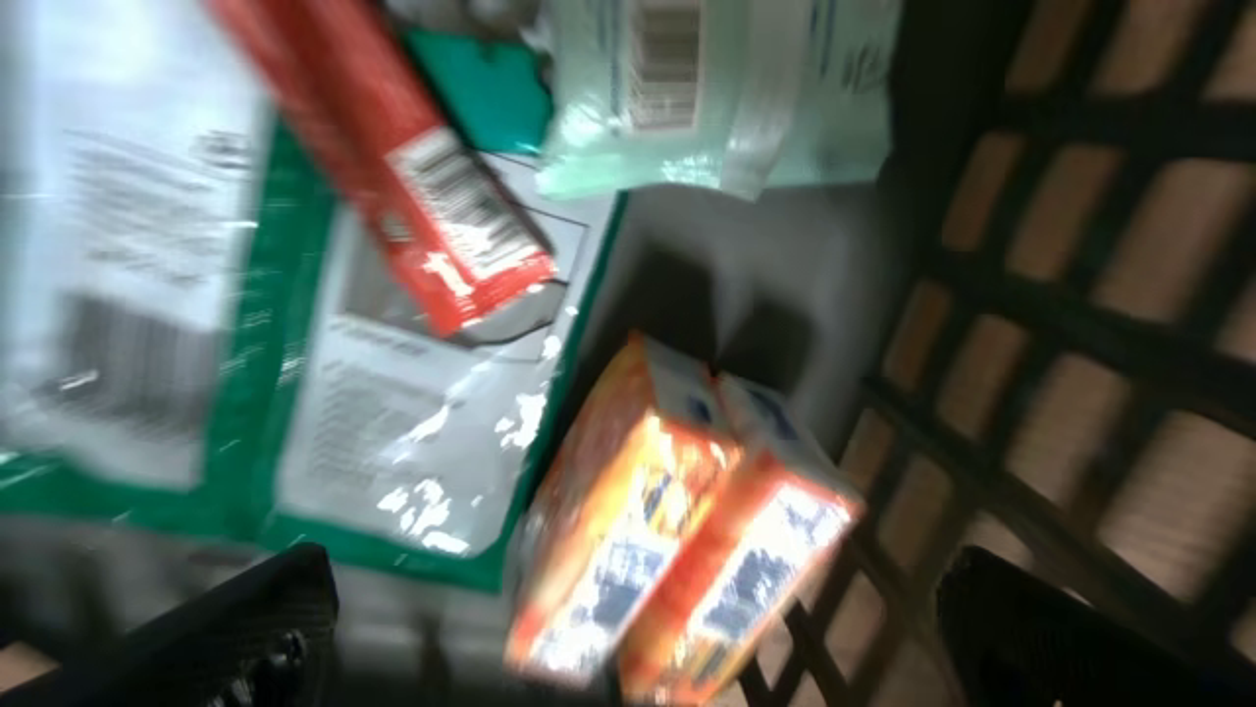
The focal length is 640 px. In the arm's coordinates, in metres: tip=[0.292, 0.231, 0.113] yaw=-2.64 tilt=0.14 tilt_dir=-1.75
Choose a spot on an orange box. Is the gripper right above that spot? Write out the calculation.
Orange box: pixel (648, 454)
Where the gripper would land: (608, 429)
Gap right in the picture ≈ 0.008 m
Gap up in the picture ≈ -0.001 m
Picture right, in the arm's axes = (cos(yaw), sin(yaw)) = (cos(-2.64), sin(-2.64)) = (-0.877, -0.481)
Picture up, in the arm's axes = (-sin(yaw), cos(yaw)) = (0.481, -0.877)
Move = gap right * picture right + gap up * picture up = 0.008 * (-0.877, -0.481) + (-0.001) * (0.481, -0.877) = (-0.007, -0.003) m
Target = tip + move = (0.292, 0.231) + (-0.007, -0.003) = (0.285, 0.228) m
Length of the move = sqrt((-0.007)^2 + (-0.003)^2) = 0.008 m
Lined up (within 0.02 m)? 0.008 < 0.02, so yes
